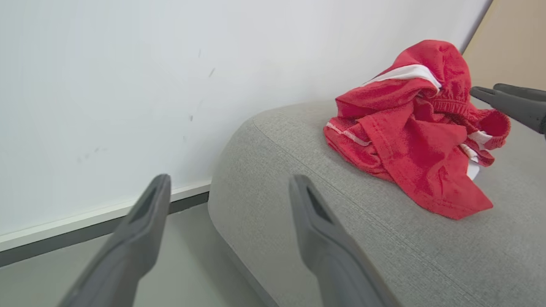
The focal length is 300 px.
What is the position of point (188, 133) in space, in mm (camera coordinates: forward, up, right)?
(602, 43, -174)

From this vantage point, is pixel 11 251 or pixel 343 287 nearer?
pixel 343 287

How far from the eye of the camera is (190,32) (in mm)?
498

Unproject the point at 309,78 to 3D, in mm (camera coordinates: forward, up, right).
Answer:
(786, 191, 90)

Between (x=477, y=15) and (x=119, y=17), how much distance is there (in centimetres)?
144.9

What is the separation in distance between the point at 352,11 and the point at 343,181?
1.741 feet

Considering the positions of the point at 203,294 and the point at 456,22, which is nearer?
the point at 203,294

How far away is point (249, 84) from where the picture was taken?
0.65 metres

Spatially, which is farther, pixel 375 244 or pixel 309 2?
pixel 309 2

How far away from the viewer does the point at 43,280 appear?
0.45 m

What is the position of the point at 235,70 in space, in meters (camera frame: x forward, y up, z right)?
(0.604, 0.168, -0.076)

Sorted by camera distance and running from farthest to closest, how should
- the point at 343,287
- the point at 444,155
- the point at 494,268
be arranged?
the point at 444,155 > the point at 494,268 > the point at 343,287

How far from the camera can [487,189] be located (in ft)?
1.46

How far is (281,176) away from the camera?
43.9 centimetres

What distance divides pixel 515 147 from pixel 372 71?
18.47 inches

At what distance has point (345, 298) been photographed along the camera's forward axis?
0.07m

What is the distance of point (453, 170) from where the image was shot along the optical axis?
394 millimetres

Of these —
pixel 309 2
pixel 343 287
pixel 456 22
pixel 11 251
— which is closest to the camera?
pixel 343 287

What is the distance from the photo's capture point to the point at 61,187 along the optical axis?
0.46 m

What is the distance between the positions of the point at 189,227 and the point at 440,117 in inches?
20.79

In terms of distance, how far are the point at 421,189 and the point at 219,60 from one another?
40.2 centimetres

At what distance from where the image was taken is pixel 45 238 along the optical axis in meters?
0.47

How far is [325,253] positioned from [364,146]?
1.158 feet
